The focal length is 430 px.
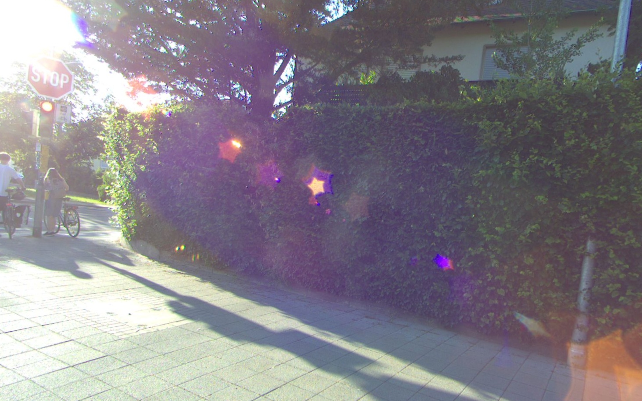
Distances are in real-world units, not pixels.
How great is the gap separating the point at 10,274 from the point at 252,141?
395cm

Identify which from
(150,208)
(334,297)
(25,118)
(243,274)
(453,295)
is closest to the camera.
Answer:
(453,295)

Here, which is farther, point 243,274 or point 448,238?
point 243,274

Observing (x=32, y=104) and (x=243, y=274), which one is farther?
(x=32, y=104)

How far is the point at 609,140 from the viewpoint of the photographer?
172 inches

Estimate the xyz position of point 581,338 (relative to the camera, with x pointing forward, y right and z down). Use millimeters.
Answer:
(4402, 2854, 1451)

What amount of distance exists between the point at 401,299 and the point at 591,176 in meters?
2.75

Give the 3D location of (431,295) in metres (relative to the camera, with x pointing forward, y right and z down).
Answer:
(5.52, 1.46, 1.21)

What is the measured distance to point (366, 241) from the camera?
615cm

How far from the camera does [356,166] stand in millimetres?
6144

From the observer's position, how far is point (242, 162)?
7349 mm

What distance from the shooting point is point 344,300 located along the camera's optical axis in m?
6.40

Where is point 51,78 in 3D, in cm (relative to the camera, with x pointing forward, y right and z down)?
(1075, -616, -267)

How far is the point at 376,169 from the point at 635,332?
11.6ft

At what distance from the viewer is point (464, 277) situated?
5.25 m

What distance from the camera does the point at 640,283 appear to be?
416 cm

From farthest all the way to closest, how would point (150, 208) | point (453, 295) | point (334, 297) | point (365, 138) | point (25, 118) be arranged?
point (25, 118) → point (150, 208) → point (334, 297) → point (365, 138) → point (453, 295)

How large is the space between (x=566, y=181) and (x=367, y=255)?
2.76 metres

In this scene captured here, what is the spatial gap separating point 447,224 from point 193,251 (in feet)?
16.3

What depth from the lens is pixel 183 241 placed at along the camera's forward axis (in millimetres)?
8373

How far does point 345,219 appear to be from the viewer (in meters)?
6.23

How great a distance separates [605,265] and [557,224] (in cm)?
64

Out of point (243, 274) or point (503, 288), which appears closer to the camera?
point (503, 288)
